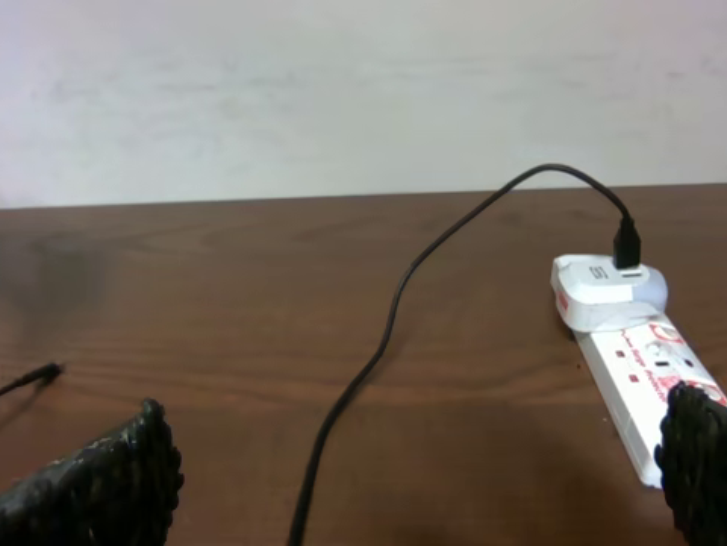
The Euclidean distance from the surface at 650,191 to the surface at 536,502 measures 459 mm.
Straight-line distance, the surface at 661,94 to the surface at 43,93: 714 mm.
By my estimate, the surface at 43,93 is 603 mm from the camera.
The z-distance from the camera to the surface at 650,191 is 563 mm.
